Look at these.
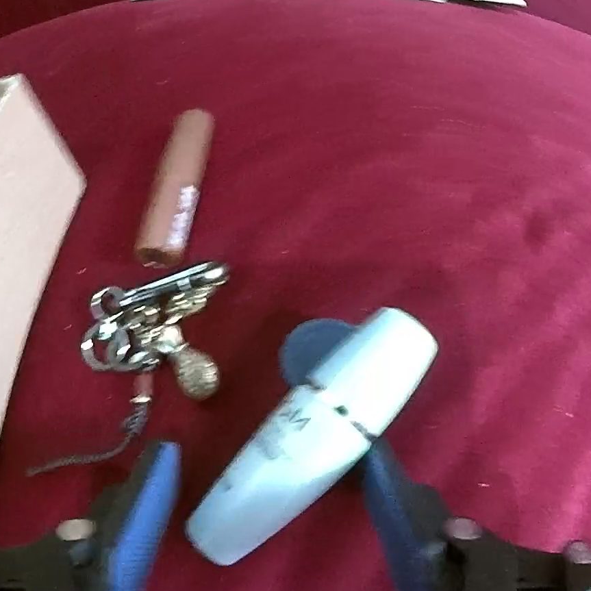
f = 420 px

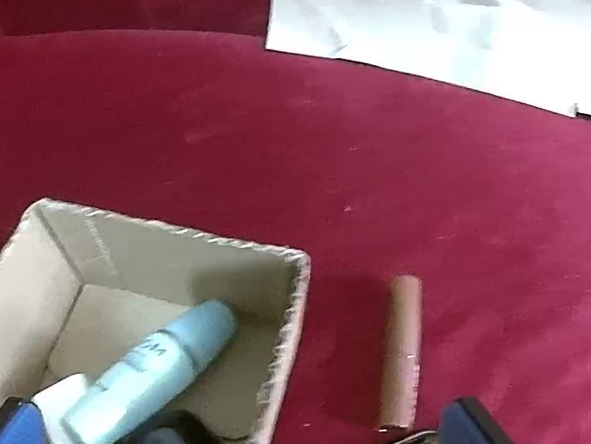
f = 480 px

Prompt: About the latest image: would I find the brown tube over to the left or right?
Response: right

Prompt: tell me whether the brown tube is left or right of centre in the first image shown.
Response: left

